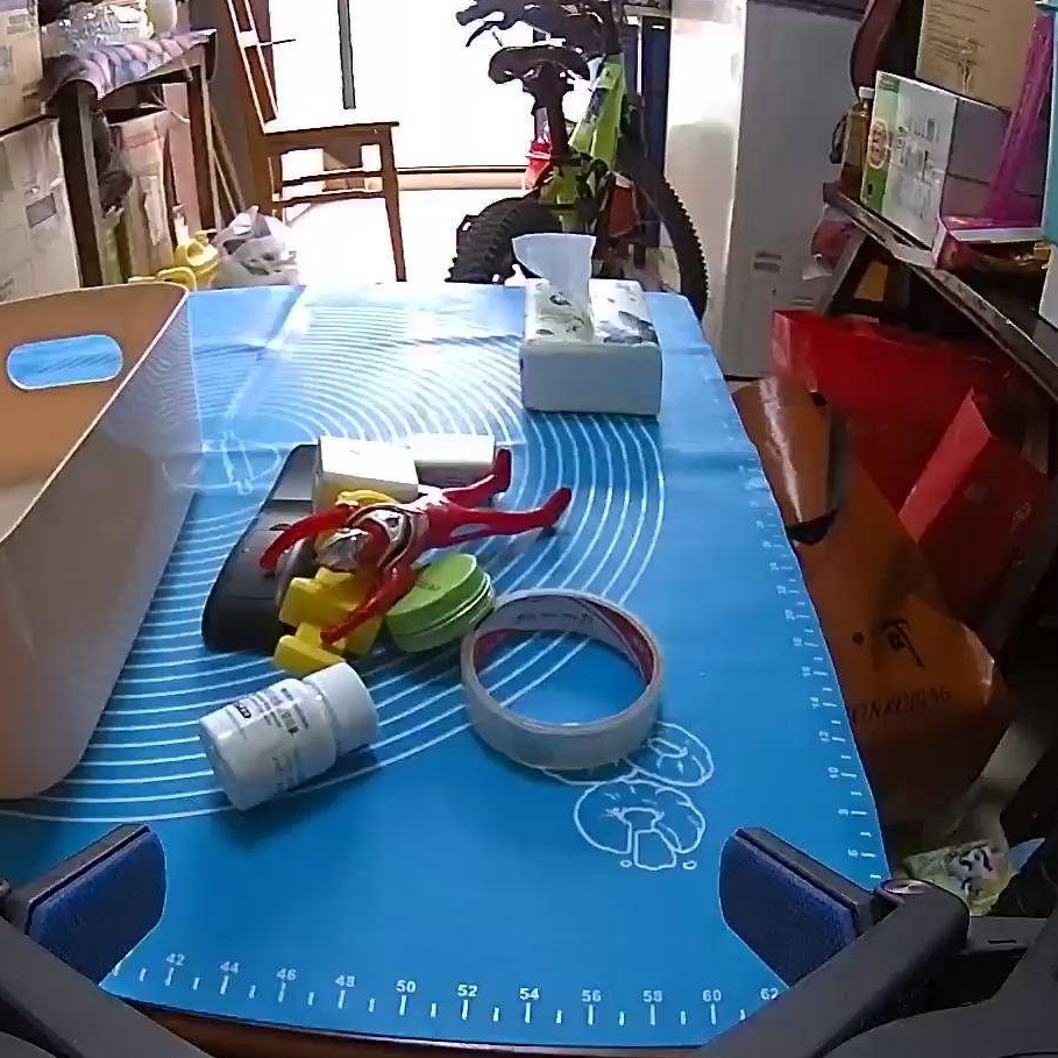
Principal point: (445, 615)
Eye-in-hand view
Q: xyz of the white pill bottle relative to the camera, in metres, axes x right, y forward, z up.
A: [-0.057, 0.304, -0.033]
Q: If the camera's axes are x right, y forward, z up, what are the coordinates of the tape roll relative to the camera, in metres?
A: [0.045, 0.359, -0.023]
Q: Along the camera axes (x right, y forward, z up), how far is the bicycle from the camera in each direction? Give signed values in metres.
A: [0.167, 1.038, 0.649]
